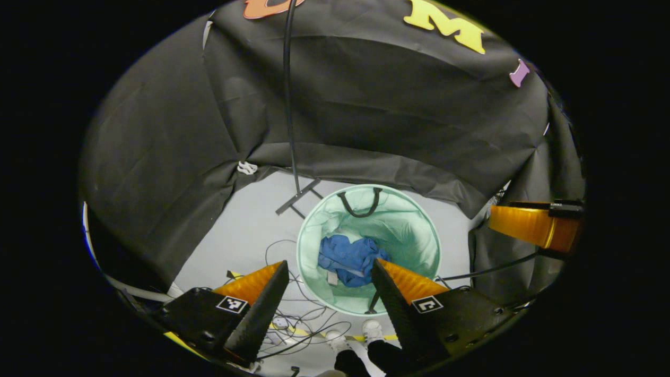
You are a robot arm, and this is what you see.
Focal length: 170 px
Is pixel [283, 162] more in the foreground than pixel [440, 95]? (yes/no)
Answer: no
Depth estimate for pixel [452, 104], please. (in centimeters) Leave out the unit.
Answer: 48.3
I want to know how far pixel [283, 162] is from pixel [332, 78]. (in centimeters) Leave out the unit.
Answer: 55.1
